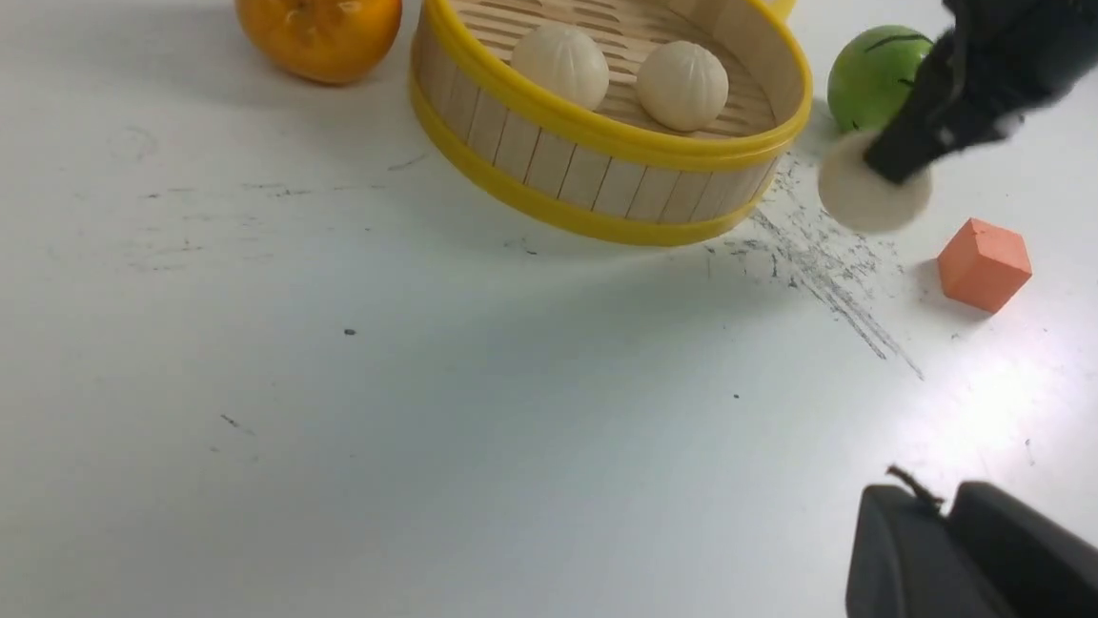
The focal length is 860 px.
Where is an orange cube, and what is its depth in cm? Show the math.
Position in the image: (981, 260)
Endpoints: (942, 250), (1025, 281)
Span in pixels = √((1025 - 942)² + (281 - 250)²) = 89 px
Physical span ≈ 5.0 cm
Depth = focal length · physical span / span in pixels = 860 · 5.0 / 89 = 48.3 cm
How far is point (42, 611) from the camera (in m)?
0.264
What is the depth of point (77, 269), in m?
0.345
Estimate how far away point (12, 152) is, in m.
0.373
